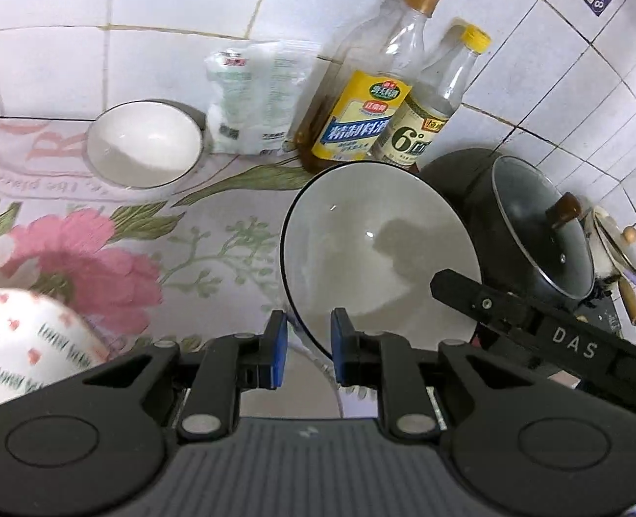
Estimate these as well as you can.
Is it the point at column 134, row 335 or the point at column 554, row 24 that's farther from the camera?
The point at column 554, row 24

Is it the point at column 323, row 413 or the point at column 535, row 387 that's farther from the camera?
The point at column 323, row 413

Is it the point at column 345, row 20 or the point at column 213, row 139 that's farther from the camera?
The point at column 213, row 139

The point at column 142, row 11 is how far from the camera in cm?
27 cm

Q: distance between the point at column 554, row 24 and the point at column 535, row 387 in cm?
51 cm

